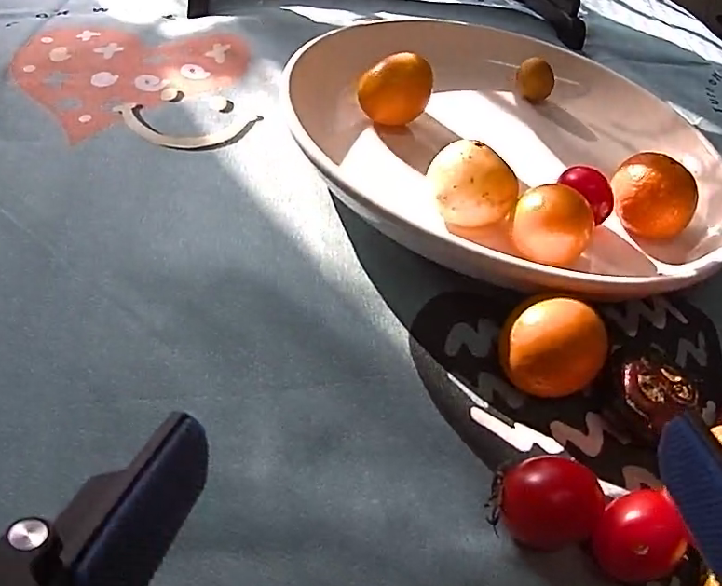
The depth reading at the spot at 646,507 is 144 mm.
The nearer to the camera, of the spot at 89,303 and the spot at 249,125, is the spot at 89,303.
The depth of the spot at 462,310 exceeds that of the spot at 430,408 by 31 mm.
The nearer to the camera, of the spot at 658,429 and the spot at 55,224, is the spot at 658,429.
